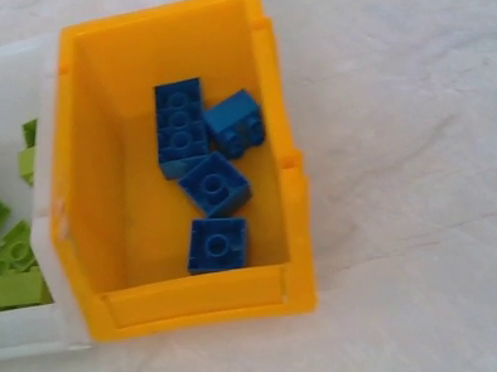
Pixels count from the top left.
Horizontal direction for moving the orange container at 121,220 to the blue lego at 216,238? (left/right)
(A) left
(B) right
B
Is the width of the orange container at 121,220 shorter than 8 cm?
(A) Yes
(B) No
B
